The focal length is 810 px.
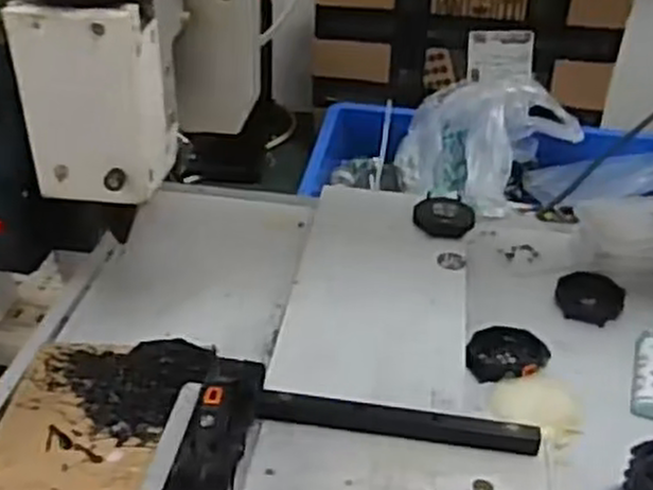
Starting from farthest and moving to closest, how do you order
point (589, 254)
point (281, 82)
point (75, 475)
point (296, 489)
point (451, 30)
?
point (281, 82), point (451, 30), point (589, 254), point (75, 475), point (296, 489)

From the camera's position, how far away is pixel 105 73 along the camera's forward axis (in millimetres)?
349

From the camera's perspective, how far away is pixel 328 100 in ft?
3.42

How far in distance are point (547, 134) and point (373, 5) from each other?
257mm

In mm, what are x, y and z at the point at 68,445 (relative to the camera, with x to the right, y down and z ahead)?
(-146, 113, 455)

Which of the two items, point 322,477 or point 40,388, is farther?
point 40,388

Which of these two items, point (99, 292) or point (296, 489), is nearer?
point (296, 489)

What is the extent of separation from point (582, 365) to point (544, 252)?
0.438 feet

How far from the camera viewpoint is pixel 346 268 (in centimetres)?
57.7

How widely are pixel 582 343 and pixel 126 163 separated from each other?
0.34 metres

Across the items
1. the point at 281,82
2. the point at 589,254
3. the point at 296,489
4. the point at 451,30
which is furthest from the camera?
the point at 281,82

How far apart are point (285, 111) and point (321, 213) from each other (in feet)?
1.85

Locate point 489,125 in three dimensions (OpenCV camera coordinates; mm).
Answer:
(182, -133, 908)

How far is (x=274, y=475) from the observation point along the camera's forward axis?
0.40 m

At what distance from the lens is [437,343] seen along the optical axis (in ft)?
1.71

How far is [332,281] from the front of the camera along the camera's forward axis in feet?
1.85

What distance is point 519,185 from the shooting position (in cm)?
97.4

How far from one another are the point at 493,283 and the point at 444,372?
13.3 cm

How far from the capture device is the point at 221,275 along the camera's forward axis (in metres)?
0.61

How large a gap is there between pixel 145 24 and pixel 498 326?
0.33 m

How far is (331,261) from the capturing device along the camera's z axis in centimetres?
58.5

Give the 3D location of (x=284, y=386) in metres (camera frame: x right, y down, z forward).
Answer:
(-0.025, 0.084, 0.478)

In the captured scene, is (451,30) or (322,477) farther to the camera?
(451,30)
